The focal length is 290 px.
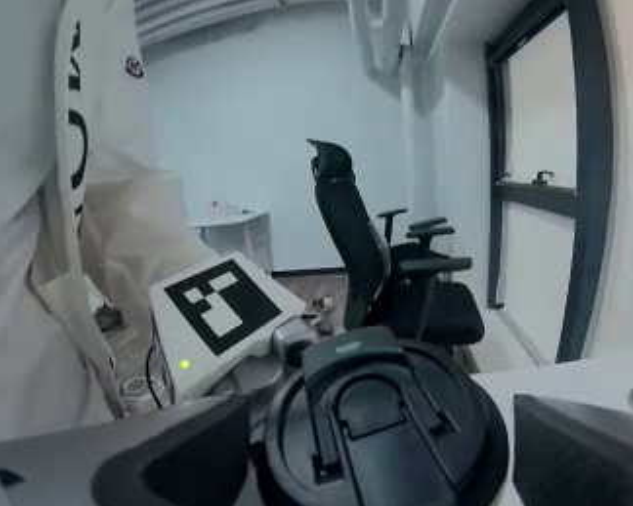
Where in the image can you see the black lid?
(381,448)

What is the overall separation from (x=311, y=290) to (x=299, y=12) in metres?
2.931

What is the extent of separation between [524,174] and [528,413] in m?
1.742

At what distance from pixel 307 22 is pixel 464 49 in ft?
6.185

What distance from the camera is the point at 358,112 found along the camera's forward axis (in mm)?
2781

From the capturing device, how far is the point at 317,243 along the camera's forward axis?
3.316 m

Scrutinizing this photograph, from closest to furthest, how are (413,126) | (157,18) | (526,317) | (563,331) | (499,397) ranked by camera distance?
(499,397)
(563,331)
(526,317)
(413,126)
(157,18)

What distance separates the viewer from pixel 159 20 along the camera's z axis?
2.646 m

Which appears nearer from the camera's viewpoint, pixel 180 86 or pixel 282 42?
pixel 282 42

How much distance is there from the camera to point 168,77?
322.7 cm

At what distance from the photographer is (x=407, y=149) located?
2.408m

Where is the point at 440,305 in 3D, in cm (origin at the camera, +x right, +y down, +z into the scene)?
(54.5, 23.6, 121.2)

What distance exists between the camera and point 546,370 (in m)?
0.306

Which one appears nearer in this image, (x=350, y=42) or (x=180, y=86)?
(x=350, y=42)

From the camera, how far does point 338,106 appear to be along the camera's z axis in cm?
281.9

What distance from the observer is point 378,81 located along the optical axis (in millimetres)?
2640

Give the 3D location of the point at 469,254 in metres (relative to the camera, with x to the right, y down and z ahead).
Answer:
(1.053, 0.010, 1.852)

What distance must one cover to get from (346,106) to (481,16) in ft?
5.738
